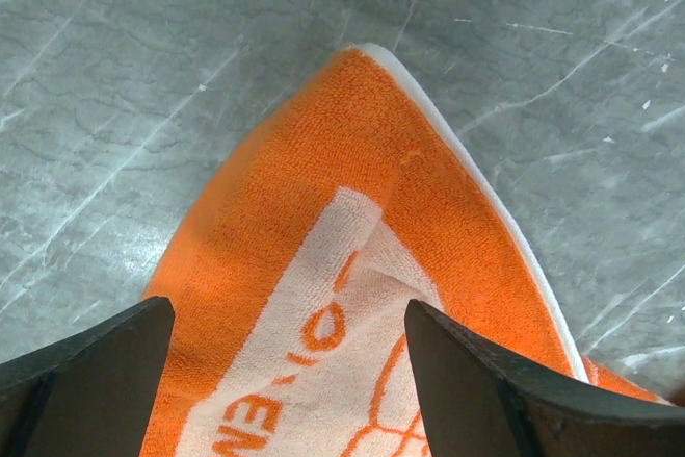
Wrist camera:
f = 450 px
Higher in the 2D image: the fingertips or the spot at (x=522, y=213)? The spot at (x=522, y=213).
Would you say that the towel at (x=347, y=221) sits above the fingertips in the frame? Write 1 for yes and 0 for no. 1.
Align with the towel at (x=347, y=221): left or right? Right.
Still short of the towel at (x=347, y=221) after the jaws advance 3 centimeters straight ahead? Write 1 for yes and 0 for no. 1
